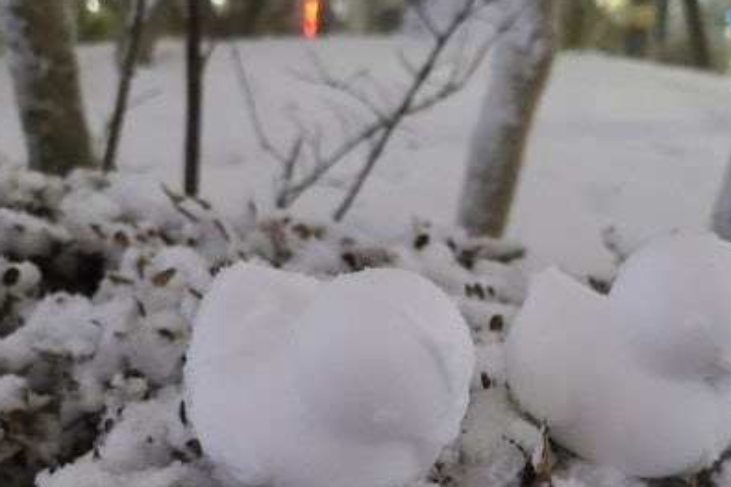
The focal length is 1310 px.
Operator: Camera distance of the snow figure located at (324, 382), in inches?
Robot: 13.5
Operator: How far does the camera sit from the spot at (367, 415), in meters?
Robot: 0.343
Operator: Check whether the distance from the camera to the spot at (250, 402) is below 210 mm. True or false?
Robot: false
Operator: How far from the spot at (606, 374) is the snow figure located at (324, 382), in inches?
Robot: 3.3
